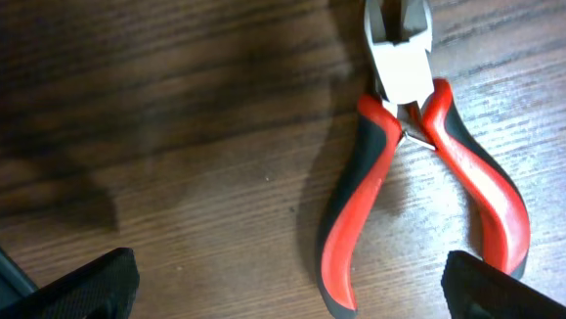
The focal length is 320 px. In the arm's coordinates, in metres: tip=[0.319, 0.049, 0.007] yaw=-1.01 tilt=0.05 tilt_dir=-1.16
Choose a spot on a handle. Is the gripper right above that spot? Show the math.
Handle: pixel (486, 181)
Spot straight below the gripper: (286, 227)
Error right in the picture ≈ 0.058 m
Error up in the picture ≈ 0.025 m
Picture right, in the arm's axes = (cos(yaw), sin(yaw)) = (cos(-1.01), sin(-1.01)) = (0.532, -0.847)
Picture up, in the arm's axes = (-sin(yaw), cos(yaw)) = (0.847, 0.532)
Move = error right × picture right + error up × picture up = 0.058 × (0.532, -0.847) + 0.025 × (0.847, 0.532) = (0.052, -0.036) m
Target = tip + move = (0.319, 0.049) + (0.052, -0.036) = (0.371, 0.013) m
Length of the move = √(0.052² + (-0.036)²) = 0.063 m
Lined up (within 0.02 m)? 0.063 ≥ 0.02, so no
